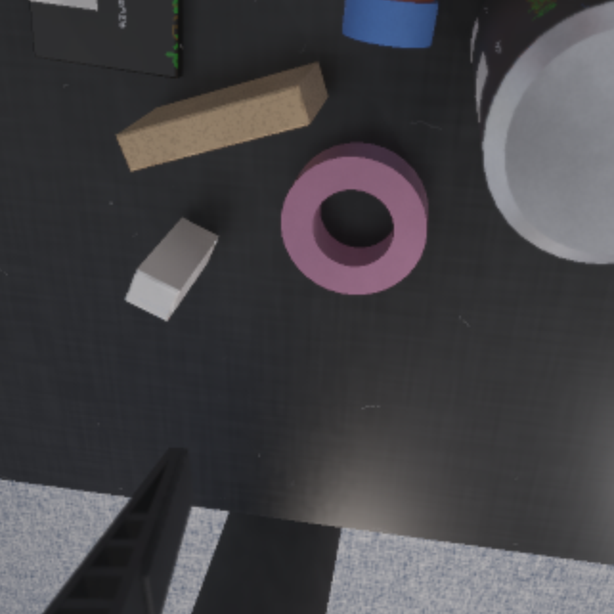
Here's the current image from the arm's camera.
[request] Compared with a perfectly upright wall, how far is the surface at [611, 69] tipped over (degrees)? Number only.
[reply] 90
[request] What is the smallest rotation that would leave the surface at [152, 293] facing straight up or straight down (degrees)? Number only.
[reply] 1
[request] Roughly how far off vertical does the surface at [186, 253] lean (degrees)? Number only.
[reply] 0
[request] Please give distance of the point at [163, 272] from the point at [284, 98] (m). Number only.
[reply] 0.080
